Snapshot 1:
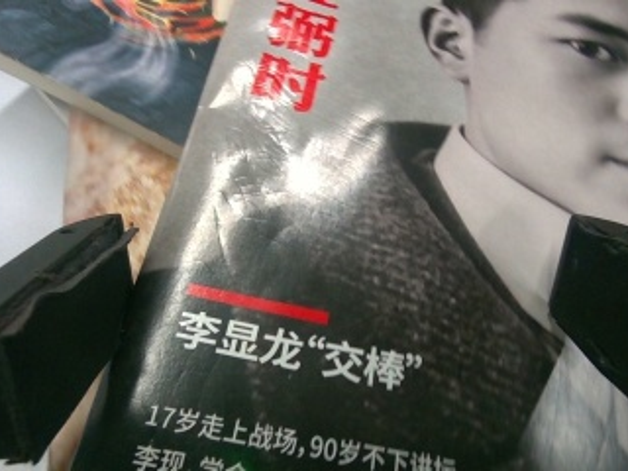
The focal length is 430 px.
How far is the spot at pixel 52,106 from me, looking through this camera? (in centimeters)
Its depth is about 13.2 centimeters.
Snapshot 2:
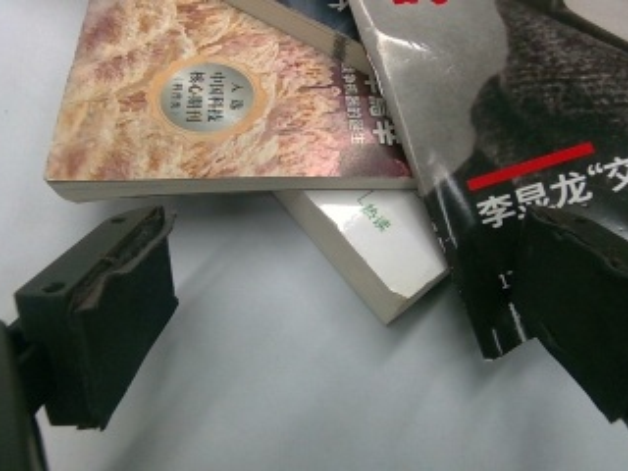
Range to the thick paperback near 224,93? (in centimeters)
It's 11.1 centimeters away.
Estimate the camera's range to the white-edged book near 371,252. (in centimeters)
Estimated at 10.0 centimeters.
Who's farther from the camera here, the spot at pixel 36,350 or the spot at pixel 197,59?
That would be the spot at pixel 197,59.
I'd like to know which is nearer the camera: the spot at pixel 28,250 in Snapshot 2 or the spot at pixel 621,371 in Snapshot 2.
The spot at pixel 621,371 in Snapshot 2 is in front.
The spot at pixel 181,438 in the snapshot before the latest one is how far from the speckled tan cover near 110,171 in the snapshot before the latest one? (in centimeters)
Approximately 7.1 centimeters.
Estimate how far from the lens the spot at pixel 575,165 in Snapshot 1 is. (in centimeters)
Roughly 10.2 centimeters from the viewpoint.
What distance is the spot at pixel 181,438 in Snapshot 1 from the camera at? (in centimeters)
It's roughly 7.3 centimeters from the lens.
